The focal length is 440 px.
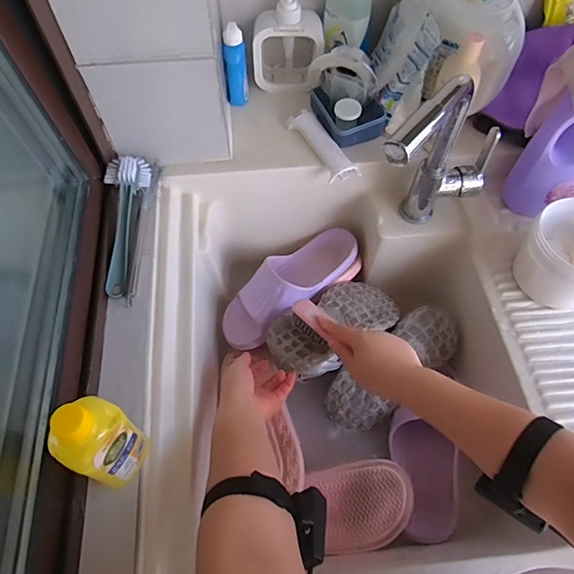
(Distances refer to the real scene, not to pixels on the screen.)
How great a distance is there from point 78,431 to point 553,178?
0.644 m

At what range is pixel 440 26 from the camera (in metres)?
0.598

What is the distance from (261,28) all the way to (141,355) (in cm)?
50.8

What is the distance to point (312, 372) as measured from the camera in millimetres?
662

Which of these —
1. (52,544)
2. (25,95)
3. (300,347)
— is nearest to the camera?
(52,544)

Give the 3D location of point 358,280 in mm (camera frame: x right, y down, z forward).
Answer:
(124, -12, 769)

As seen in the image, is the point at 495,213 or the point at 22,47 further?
the point at 495,213

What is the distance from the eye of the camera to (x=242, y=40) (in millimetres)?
662

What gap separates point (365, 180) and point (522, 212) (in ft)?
0.789

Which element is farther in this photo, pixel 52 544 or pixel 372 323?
pixel 372 323

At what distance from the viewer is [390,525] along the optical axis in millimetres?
596

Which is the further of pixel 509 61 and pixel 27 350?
pixel 509 61

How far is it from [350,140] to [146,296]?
374 mm

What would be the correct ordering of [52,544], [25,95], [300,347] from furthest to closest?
[300,347], [25,95], [52,544]

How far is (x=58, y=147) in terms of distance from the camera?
20.23 inches

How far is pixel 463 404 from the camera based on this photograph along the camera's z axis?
452 mm

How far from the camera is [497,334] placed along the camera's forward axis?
616 millimetres

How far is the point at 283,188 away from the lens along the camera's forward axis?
2.280 feet

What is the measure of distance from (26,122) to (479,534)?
2.411 feet

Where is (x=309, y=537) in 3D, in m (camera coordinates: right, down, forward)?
(0.021, 0.237, 0.420)

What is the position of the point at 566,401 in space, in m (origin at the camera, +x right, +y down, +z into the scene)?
(0.351, 0.143, 0.556)

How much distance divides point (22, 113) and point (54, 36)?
0.284 ft

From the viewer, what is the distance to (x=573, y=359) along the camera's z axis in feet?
1.930
